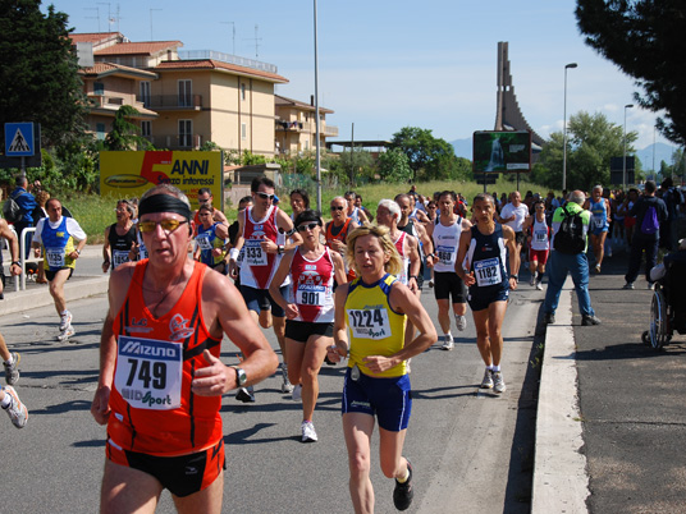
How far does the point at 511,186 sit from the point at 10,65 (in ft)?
126

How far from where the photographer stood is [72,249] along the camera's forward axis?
36.7 ft

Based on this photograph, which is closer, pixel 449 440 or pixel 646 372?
pixel 449 440

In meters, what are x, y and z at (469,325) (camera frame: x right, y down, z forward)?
(1.97, 1.07, 12.50)

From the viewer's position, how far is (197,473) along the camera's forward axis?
128 inches

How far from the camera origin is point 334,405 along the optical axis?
755 centimetres

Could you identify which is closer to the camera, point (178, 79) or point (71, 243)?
point (71, 243)

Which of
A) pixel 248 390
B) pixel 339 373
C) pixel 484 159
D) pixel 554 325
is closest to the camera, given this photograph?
pixel 248 390

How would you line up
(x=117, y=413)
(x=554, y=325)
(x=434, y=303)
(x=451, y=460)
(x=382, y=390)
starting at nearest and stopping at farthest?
(x=117, y=413), (x=382, y=390), (x=451, y=460), (x=554, y=325), (x=434, y=303)

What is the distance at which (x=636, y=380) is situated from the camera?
7.71m

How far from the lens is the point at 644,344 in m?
9.55

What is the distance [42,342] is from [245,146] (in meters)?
68.0

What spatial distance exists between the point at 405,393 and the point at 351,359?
1.36 ft

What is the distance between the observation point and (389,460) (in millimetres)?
4528

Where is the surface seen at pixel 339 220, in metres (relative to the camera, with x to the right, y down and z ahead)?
(-0.04, -0.42, 9.28)

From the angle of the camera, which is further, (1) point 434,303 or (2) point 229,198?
(2) point 229,198

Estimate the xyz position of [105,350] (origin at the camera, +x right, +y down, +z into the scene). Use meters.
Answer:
(-1.03, 0.41, 3.45)

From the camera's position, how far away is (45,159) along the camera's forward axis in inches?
1618

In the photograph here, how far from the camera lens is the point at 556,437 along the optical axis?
589 centimetres

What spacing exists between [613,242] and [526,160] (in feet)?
49.0

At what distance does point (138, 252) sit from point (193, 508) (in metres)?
7.28

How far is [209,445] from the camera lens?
3.30 metres

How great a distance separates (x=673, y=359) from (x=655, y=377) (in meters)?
1.00
